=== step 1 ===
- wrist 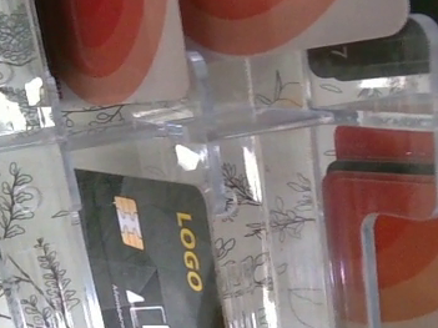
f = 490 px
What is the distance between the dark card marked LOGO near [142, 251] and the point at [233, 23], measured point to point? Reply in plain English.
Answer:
The segment joining the dark card marked LOGO near [142, 251] and the point at [233, 23] has a length of 4.9 centimeters.
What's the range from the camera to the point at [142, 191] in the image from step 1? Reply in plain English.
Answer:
The range from the camera to the point at [142, 191] in the image from step 1 is 9.4 centimeters.
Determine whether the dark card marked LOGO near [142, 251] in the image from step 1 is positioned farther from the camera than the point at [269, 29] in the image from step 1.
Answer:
Yes.
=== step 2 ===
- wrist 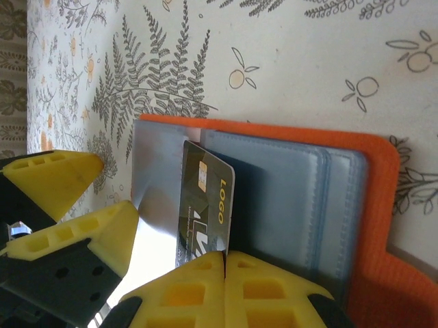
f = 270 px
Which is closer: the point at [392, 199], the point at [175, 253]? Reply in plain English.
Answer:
Checking the point at [392, 199] against the point at [175, 253], the one with less depth is the point at [392, 199].
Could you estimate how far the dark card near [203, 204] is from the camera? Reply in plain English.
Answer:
From the lens, the dark card near [203, 204] is about 10.8 centimeters away.
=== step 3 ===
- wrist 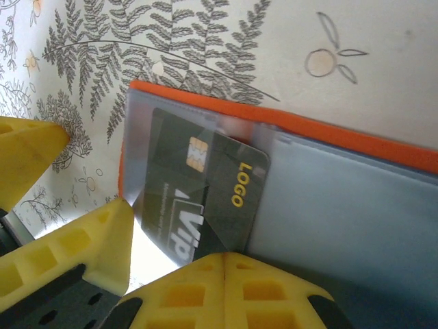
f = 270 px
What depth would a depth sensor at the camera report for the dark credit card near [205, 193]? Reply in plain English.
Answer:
The camera is separated from the dark credit card near [205, 193] by 9.7 centimeters.
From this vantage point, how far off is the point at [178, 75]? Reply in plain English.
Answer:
The z-distance from the camera to the point at [178, 75] is 10.8 centimeters.
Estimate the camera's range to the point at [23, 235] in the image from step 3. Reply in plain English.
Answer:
The depth of the point at [23, 235] in the image from step 3 is 25.1 centimeters.
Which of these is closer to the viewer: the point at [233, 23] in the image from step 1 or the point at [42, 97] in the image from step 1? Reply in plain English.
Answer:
Between the point at [233, 23] in the image from step 1 and the point at [42, 97] in the image from step 1, the one that comes first in depth is the point at [233, 23] in the image from step 1.
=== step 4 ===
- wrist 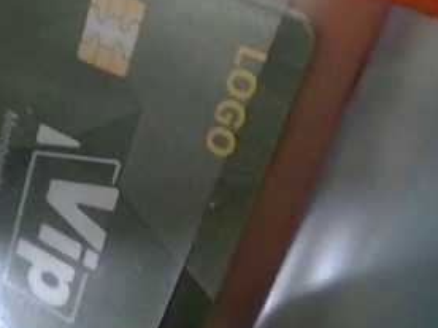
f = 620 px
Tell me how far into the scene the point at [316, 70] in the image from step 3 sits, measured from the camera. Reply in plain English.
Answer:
In camera coordinates, the point at [316, 70] in the image from step 3 has a depth of 7.8 centimeters.
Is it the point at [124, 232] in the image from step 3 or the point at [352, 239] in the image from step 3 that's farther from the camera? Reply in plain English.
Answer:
For the point at [124, 232] in the image from step 3 versus the point at [352, 239] in the image from step 3, the deeper object is the point at [124, 232] in the image from step 3.
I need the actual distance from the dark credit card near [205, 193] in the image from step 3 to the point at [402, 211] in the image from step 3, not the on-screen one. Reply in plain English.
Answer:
A straight line from the dark credit card near [205, 193] in the image from step 3 to the point at [402, 211] in the image from step 3 would be 6.0 centimeters long.
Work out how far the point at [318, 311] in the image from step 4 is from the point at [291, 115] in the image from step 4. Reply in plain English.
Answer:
The segment joining the point at [318, 311] in the image from step 4 and the point at [291, 115] in the image from step 4 has a length of 2.8 centimeters.
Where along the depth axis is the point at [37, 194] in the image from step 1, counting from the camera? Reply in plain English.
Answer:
The distance from the camera to the point at [37, 194] in the image from step 1 is 14.4 centimeters.
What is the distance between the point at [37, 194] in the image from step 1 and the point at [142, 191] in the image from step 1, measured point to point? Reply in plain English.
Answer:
The distance of the point at [37, 194] in the image from step 1 from the point at [142, 191] in the image from step 1 is about 6.4 centimeters.
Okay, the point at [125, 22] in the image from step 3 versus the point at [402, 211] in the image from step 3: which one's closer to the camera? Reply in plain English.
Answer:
Comparing the point at [125, 22] in the image from step 3 with the point at [402, 211] in the image from step 3, the nearer to the camera is the point at [402, 211] in the image from step 3.
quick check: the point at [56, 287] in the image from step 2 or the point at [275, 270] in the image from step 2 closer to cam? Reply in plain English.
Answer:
Between the point at [56, 287] in the image from step 2 and the point at [275, 270] in the image from step 2, the one that comes first in depth is the point at [275, 270] in the image from step 2.
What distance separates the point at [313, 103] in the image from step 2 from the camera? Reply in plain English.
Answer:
The camera is separated from the point at [313, 103] in the image from step 2 by 8.8 centimeters.
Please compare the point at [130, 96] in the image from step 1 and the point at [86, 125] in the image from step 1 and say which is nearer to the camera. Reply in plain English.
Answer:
In the depth comparison of the point at [130, 96] in the image from step 1 and the point at [86, 125] in the image from step 1, the closer one is the point at [130, 96] in the image from step 1.
